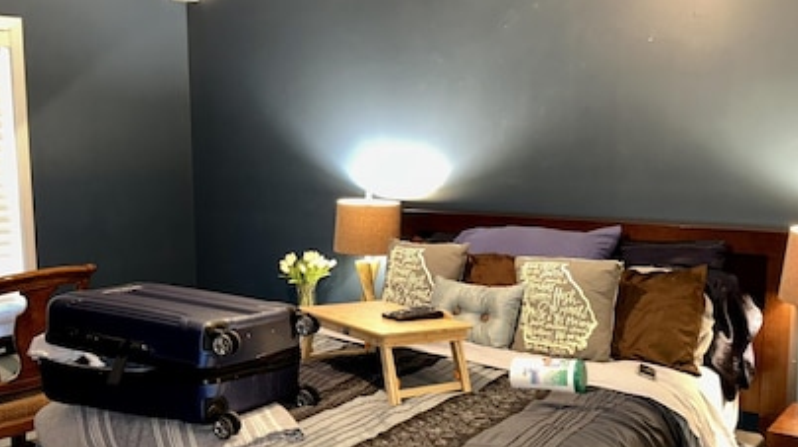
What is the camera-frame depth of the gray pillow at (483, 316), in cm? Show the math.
Edge pixels: (431, 300), (522, 300)
Real size across the view ≈ 31.4 cm
Size in pixels = 522 − 431 = 91 px
Focal length ≈ 900 px
Depth = focal length × real size / size in pixels = 900 × 31.4 / 91 = 310.5 cm
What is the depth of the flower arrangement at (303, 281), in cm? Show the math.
Edge pixels: (325, 255), (298, 304)
Real size across the view ≈ 24.0 cm
Size in pixels = √((325 − 298)² + (304 − 255)²) = 56 px
Depth = focal length × real size / size in pixels = 900 × 24.0 / 56 = 385.7 cm
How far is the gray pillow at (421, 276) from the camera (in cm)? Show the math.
Edge pixels: (385, 273), (463, 273)
Real size across the view ≈ 29.6 cm
Size in pixels = 463 − 385 = 78 px
Depth = focal length × real size / size in pixels = 900 × 29.6 / 78 = 341.5 cm
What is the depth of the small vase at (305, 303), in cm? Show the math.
Edge pixels: (306, 281), (303, 358)
Real size across the view ≈ 33.7 cm
Size in pixels = √((306 − 303)² + (358 − 281)²) = 77 px
Depth = focal length × real size / size in pixels = 900 × 33.7 / 77 = 393.9 cm
